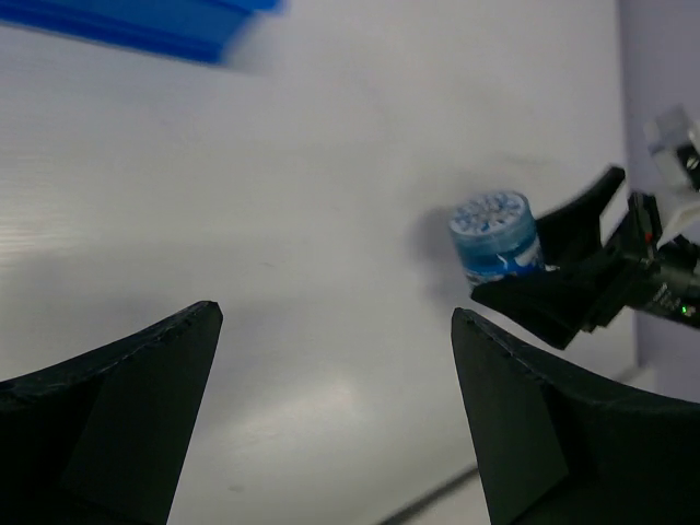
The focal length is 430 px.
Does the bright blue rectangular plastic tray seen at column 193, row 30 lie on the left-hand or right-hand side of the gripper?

Left.

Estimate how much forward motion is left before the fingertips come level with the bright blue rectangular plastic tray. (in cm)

18 cm.

